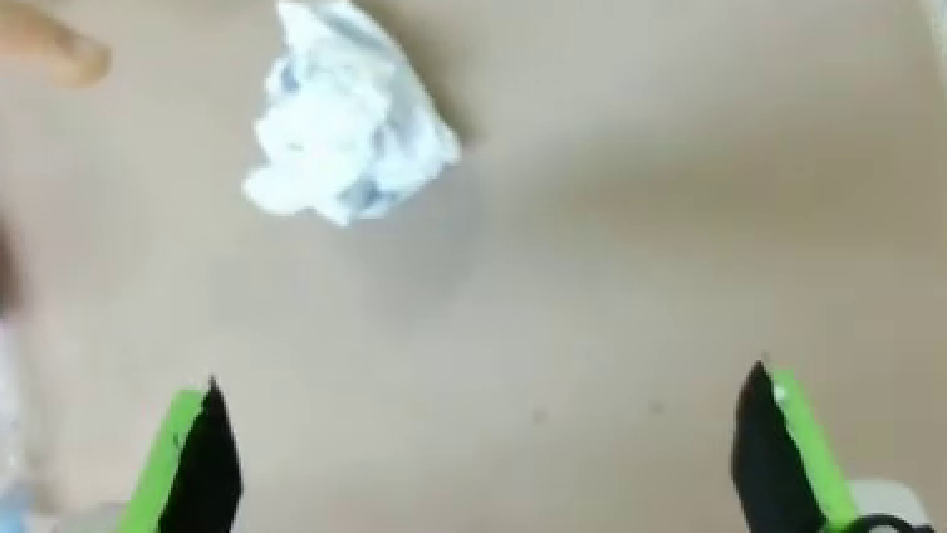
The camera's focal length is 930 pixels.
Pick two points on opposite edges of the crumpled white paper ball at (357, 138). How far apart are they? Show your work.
Real span ~ 5.0 cm
Edge pixels: (340, 224), (379, 27)
Span in pixels = sqrt((379 - 340)**2 + (224 - 27)**2) = 201 px
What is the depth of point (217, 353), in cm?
28.3
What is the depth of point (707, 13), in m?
0.214
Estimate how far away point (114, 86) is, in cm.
28.1
